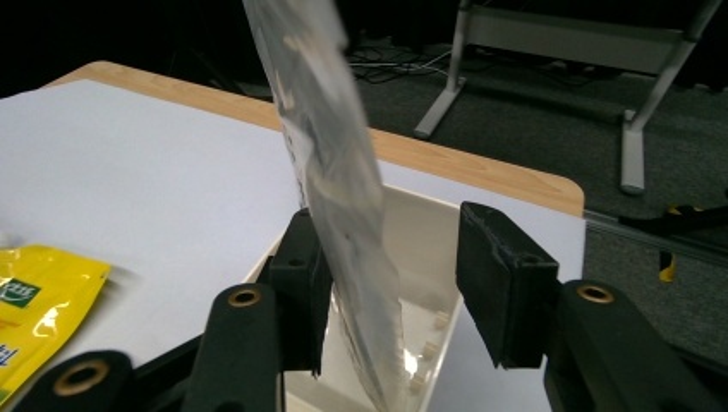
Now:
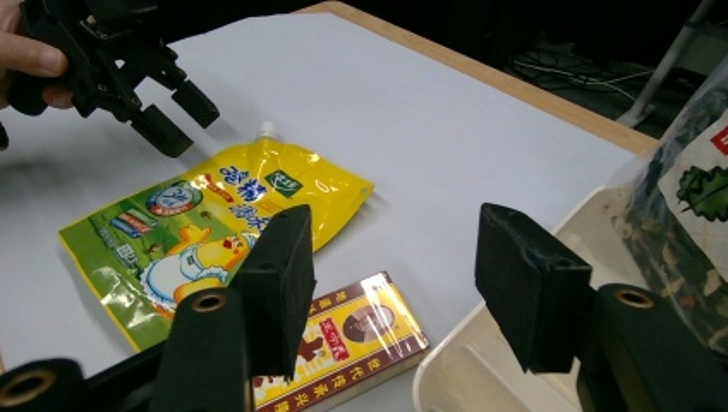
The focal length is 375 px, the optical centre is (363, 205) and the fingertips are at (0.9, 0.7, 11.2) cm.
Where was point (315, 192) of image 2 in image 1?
[53, 292]
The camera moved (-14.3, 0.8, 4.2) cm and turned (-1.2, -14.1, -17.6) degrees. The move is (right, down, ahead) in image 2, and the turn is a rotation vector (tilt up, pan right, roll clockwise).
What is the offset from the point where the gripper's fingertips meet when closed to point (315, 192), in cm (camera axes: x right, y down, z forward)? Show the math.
Same point in image 1: (53, 292)
Lens distortion: small
Corrected for the turn = (53, 292) rotated by (1.2, 14.1, 17.6) degrees = (176, 201)
Shift in x = 176 − 315 = -139 px
Pixels from centre = 176 − 363 = -187 px
Depth = (focal length × move right − pixels from centre × move ahead) ÷ shift = (375 × (-14.3) − (-187) × 4.2) ÷ (-139) = (-5362.5 − (-785.4)) ÷ (-139) = -4577.1 ÷ (-139) = 32.9 cm
Right of the camera = (x − centre x) × depth ÷ focal length = (315 − 363) × 32.9 ÷ 375 = -4.2 cm
Down from the camera = (y − centre y) × depth ÷ focal length = (192 − 205) × 32.9 ÷ 375 = -1.1 cm
Offset = (right, down, depth) − fingertips = (-4.2, -1.1, 32.9) − (0.9, 0.7, 11.2) = (-5.1, -1.8, 21.7) cm
Between the fingers? no
